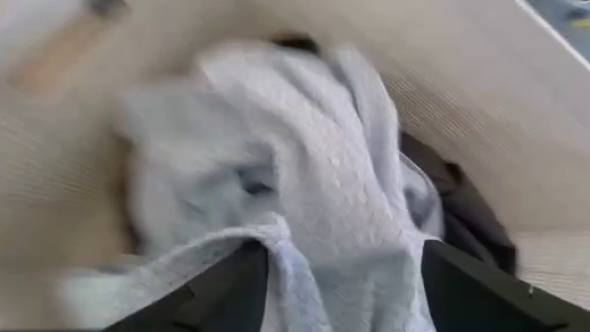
How far does the hand have to reach forward to get level with the pale garment at (326, 218), in cm?
Approx. 2.7 centimetres
side-to-side offset of the pale garment at (326, 218) from fingertips
I need it in cm.
Left: 0.5 centimetres
Where is the pale garment at (326, 218) vertically relative to where my hand is pointing, in the wrist camera image, in cm?
Up: 0.1 centimetres
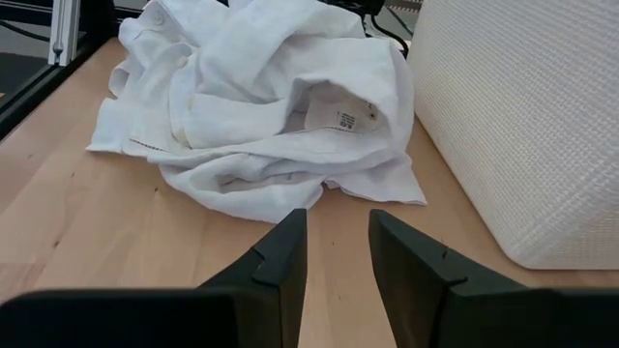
How far does the hand have to reach forward to get level with the crumpled white garment at (261, 106), in cm?
Approx. 20.5 centimetres
side-to-side offset of the crumpled white garment at (261, 106) from fingertips
I need it in cm.
Left: 5.6 centimetres
Where is the crumpled white garment at (261, 106) vertically relative to where my hand is pointing, in the wrist camera image, in cm?
Up: 1.3 centimetres
